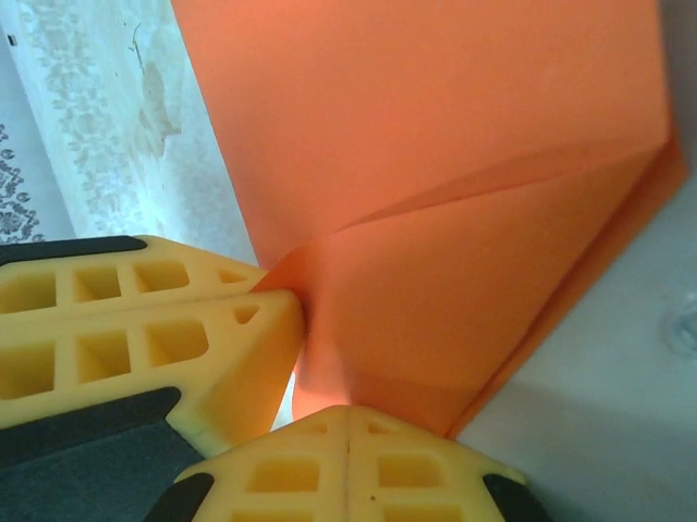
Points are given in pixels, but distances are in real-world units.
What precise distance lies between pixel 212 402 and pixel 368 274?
0.033 metres

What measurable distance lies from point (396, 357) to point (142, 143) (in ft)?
0.476

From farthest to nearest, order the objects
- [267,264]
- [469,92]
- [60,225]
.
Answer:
[60,225] → [267,264] → [469,92]

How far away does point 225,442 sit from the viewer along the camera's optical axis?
7.1 centimetres

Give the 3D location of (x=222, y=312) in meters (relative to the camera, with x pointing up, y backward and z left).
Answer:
(-0.009, -0.078, 0.023)

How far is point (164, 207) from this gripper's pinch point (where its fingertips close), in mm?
121

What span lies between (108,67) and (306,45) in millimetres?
148

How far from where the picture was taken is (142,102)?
0.503 ft

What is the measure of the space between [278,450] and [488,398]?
0.035 meters

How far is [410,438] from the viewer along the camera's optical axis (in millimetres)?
74

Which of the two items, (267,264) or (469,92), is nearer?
(469,92)

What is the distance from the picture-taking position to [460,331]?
63 mm

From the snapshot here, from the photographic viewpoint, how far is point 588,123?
0.042 meters

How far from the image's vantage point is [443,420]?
0.236 feet

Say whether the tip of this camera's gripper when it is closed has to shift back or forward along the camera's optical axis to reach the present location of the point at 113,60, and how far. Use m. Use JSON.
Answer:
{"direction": "forward", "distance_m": 0.075}

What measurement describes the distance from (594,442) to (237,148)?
0.091 meters

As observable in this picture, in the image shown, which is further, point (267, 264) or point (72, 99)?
point (72, 99)

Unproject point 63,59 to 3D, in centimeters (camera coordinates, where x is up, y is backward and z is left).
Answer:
(12.3, -25.2, 17.0)

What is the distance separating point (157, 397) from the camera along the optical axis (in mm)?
63

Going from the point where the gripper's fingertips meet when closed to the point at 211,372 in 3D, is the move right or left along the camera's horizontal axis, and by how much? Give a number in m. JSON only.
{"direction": "left", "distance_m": 0.022}

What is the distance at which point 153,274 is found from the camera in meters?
0.086

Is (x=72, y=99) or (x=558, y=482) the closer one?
(x=558, y=482)

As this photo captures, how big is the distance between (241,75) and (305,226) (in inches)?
1.42

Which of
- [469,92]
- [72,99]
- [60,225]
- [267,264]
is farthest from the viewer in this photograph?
[60,225]

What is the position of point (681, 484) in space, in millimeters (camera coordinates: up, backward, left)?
(-23, -44, -35)

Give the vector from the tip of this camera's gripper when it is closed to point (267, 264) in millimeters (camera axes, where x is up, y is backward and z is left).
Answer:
(36, -15, 21)

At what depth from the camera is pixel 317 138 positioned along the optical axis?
77 millimetres
